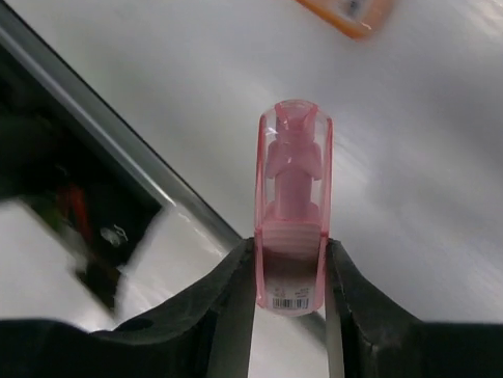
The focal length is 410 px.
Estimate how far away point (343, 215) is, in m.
0.21
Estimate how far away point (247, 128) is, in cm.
22.5
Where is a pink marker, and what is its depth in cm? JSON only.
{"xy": [295, 150], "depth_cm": 11.8}
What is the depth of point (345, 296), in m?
0.09
